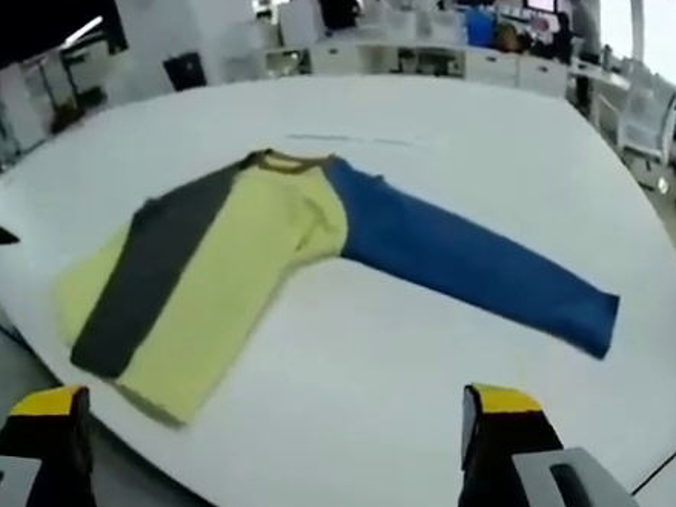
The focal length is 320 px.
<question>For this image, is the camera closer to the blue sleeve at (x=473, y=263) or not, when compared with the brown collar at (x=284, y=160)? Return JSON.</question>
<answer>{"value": true}</answer>
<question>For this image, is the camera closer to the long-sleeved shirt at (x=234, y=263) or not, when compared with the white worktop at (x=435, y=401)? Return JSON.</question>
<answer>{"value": false}</answer>
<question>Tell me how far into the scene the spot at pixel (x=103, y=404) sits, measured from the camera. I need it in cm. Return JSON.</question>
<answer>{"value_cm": 20.8}</answer>
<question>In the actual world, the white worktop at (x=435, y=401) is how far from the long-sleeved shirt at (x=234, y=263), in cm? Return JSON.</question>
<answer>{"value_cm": 24.2}</answer>
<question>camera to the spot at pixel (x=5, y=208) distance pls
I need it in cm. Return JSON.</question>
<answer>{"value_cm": 60.0}</answer>
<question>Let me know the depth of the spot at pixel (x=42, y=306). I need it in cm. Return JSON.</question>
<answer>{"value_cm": 29.6}</answer>
